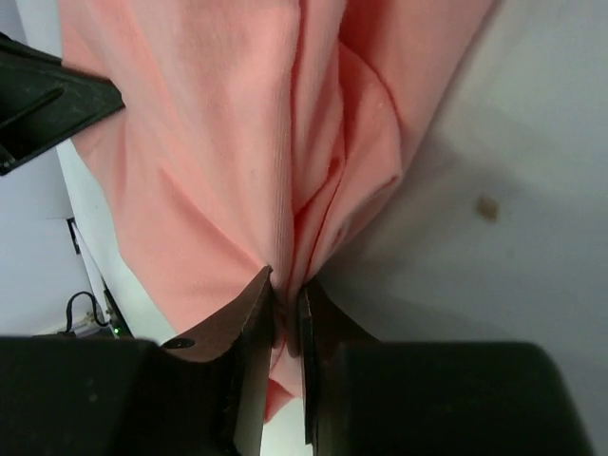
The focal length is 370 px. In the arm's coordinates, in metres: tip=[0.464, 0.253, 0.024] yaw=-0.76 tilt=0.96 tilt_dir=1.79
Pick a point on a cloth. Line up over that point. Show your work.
Cloth: pixel (271, 125)
Going straight down, the gripper lands at: (297, 271)
Error right in the image ≈ 0.014 m (measured parallel to the ground, though from here the point appears left of the landing spot)
Error up in the image ≈ 0.060 m
Image right, in the arm's axes = (cos(yaw), sin(yaw)) = (cos(-0.76), sin(-0.76)) = (0.725, -0.689)
Image up, in the arm's axes = (-sin(yaw), cos(yaw)) = (0.689, 0.725)
Move = error right · image right + error up · image up = 0.014 · (0.725, -0.689) + 0.060 · (0.689, 0.725) = (0.051, 0.034) m
Goal = tip + move = (0.464, 0.253) + (0.051, 0.034) = (0.515, 0.287) m
Distance to move = √(0.051² + 0.034²) = 0.061 m
Lined up to begin with (within 0.02 m)? 0.061 ≥ 0.02, so no
